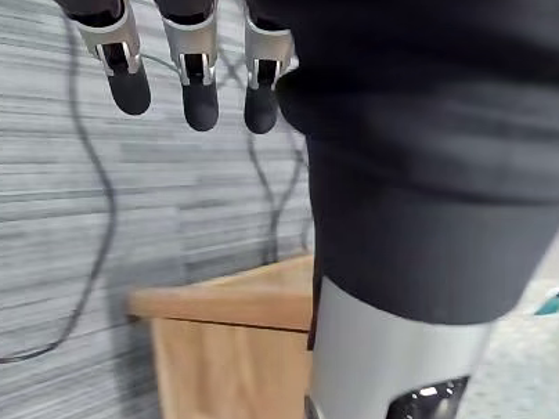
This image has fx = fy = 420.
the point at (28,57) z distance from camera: 566 mm
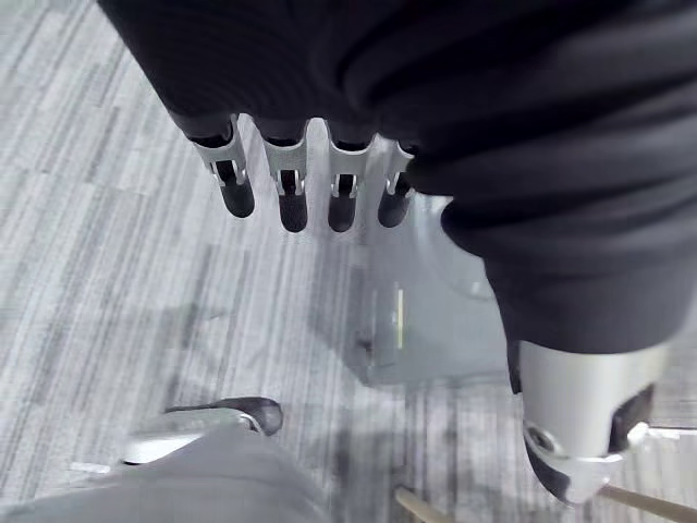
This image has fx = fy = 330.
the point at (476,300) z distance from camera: 344 mm
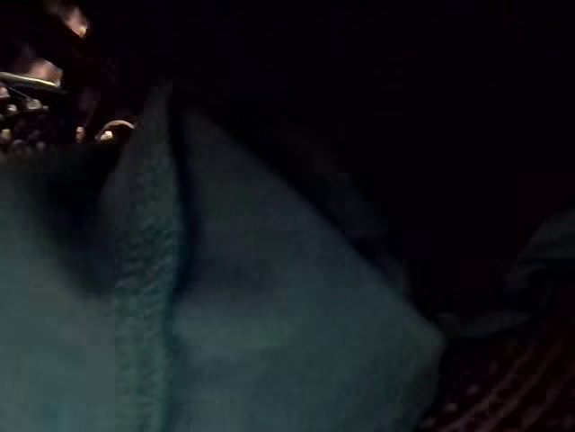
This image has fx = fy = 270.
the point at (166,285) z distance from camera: 50 mm
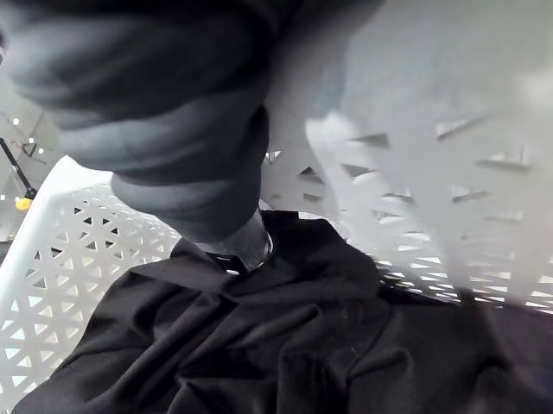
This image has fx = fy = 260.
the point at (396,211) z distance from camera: 80 mm
